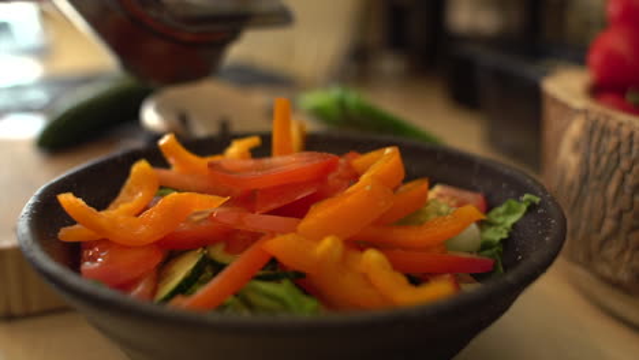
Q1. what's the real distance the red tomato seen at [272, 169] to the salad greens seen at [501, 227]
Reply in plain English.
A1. Straight-line distance, the red tomato seen at [272, 169] to the salad greens seen at [501, 227]: 10.5 centimetres.

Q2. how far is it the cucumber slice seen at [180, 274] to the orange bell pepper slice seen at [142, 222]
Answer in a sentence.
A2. The orange bell pepper slice seen at [142, 222] lies at a distance from the cucumber slice seen at [180, 274] of about 2.8 centimetres.

